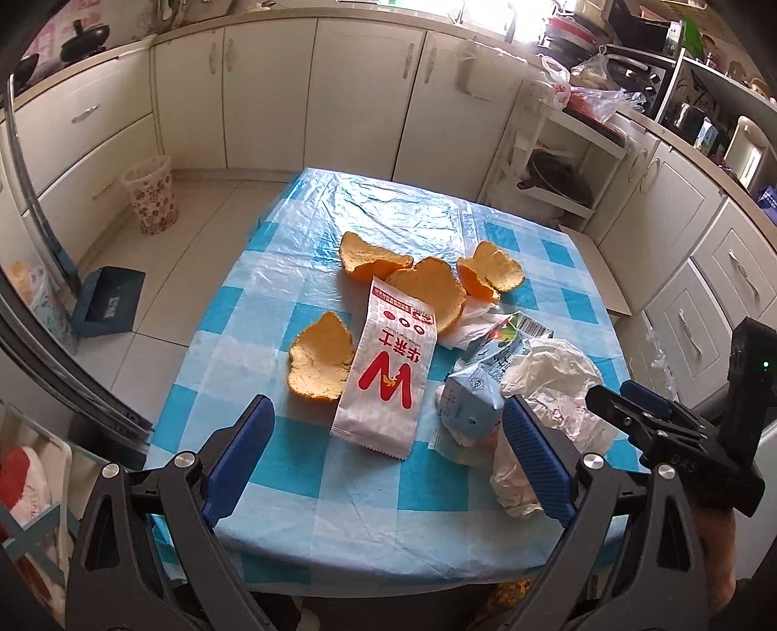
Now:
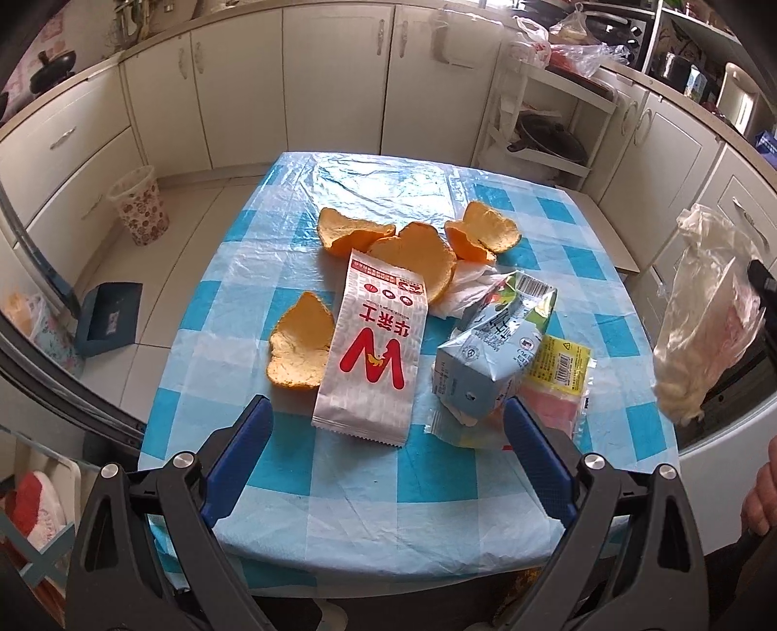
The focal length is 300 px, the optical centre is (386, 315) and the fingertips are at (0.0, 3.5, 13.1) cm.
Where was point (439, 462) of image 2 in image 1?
[436, 476]
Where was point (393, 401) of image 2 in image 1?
[401, 418]
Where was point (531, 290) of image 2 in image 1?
[530, 330]
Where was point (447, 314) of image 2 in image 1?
[453, 345]
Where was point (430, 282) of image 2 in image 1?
[439, 314]
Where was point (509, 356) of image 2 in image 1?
[508, 388]
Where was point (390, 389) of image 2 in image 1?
[399, 408]
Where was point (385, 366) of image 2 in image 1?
[397, 387]
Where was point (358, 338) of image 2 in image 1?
[376, 359]
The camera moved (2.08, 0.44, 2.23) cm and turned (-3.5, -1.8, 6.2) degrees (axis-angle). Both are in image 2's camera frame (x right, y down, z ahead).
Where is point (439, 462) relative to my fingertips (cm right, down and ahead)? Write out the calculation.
In image 1: (436, 476)
Lens distortion: too large to triangulate
Estimated depth ≈ 18.2 cm
Right of the camera ≈ 3.5 cm
Down from the camera ≈ 9.9 cm
Offset = (right, down, depth) − fingertips = (3.5, 9.9, 18.2) − (0.0, 3.5, 13.1) = (3.5, 6.4, 5.1) cm
Between the fingers? no
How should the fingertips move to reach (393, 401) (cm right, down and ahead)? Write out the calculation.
In image 1: (401, 418)
Lens distortion: small
Without the rotation = (401, 418) rotated by (3.5, 1.8, -6.2) degrees = (420, 396)
Shift in x = 420 − 393 = 27 px
Pixels from centre = 420 − 386 = 34 px
Depth = (focal length × move right − pixels from centre × move ahead) ÷ shift = (300 × 2.08 − 34 × 2.23) ÷ 27 = (624 − 75.82) ÷ 27 = 548.18 ÷ 27 = 20.3 cm
Right of the camera ≈ 0.5 cm
Down from the camera ≈ 6.0 cm
Offset = (right, down, depth) − fingertips = (0.5, 6.0, 20.3) − (0.0, 3.5, 13.1) = (0.5, 2.5, 7.2) cm
Between the fingers? no
